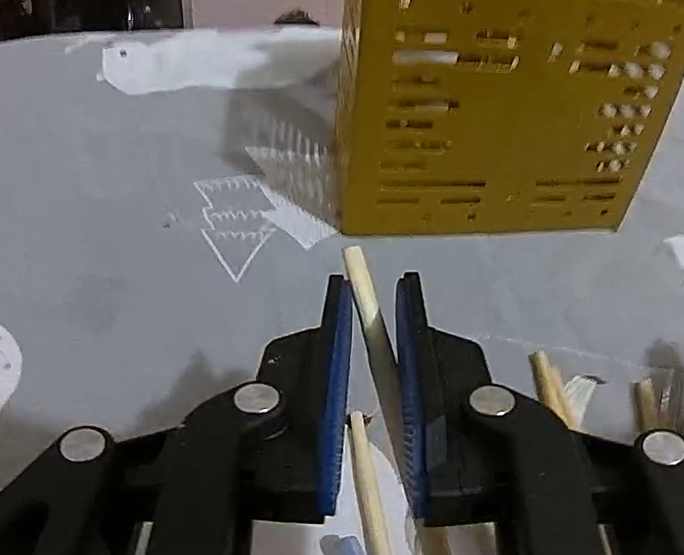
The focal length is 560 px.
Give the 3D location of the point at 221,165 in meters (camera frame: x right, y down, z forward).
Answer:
(-0.063, -0.057, 0.285)

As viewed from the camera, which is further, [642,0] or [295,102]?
[295,102]

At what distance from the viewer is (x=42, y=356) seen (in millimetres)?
210

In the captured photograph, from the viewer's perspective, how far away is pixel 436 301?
244mm

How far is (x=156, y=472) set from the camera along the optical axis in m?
0.072

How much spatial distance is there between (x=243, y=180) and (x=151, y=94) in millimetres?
97

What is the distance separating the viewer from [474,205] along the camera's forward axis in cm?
25.5

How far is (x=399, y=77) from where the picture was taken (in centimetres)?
20.3

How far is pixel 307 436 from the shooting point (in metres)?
0.079

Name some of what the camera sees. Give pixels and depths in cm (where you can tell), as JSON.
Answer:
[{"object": "grey-clothed desk", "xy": [55, 231], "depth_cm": 24.9}, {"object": "wooden chopstick", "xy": [364, 295]}, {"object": "yellow slotted utensil holder", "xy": [498, 113], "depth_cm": 21.6}]

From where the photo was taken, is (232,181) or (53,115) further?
(53,115)

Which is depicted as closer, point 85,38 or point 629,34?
point 629,34

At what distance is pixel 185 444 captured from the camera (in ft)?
0.234

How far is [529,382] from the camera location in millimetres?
219

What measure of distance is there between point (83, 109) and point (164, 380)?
0.191 m

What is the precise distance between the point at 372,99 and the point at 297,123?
0.364 feet

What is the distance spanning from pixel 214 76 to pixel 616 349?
0.277 meters

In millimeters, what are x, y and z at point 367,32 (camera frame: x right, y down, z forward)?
(9, -86, 185)
